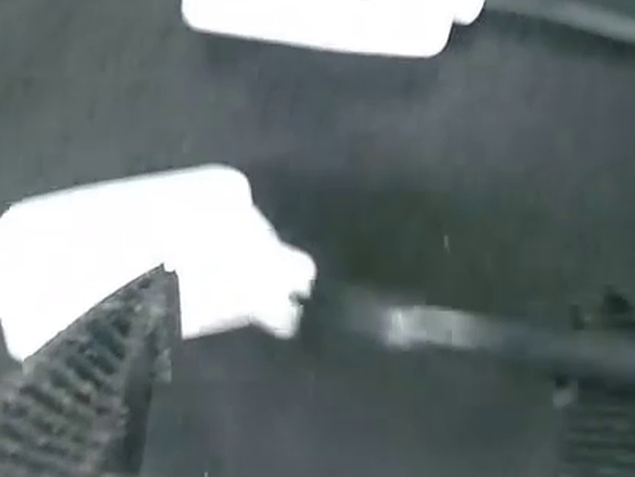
Taking the white connector at (125, 239) as the reference, how far behind it is the point at (471, 406) in depth (millimeters)? No need to be exact. Just the number.
39

What distance is the point at (381, 296) from the camera at (millimeters)? No need to be exact. Just the number.
163

What's the spatial distance between the white connector at (125, 239) and the point at (381, 296) (millimeters)? No need to be exact. Just the number.
59

Find the distance between the point at (511, 294) and the point at (150, 229). Give it in millimeters. No need to be exact. Just the number.
83

